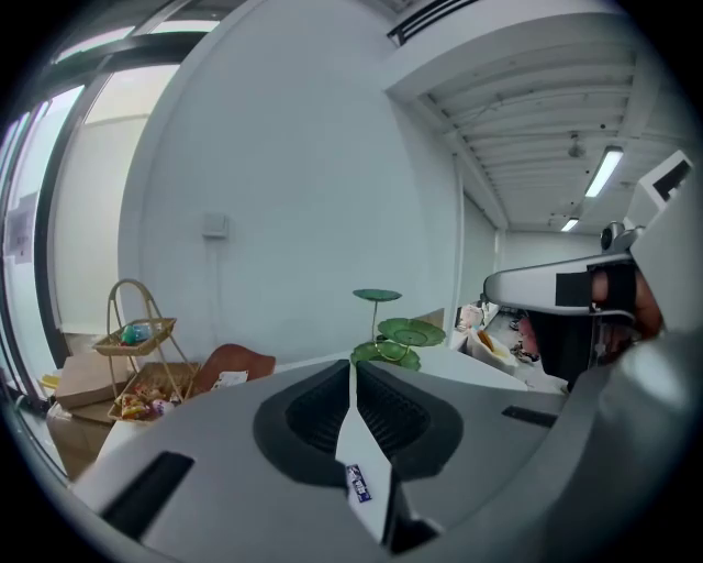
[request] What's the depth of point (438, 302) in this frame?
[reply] approx. 143.2 cm
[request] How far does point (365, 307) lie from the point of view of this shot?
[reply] approx. 89.3 cm
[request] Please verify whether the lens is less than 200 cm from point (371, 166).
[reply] yes
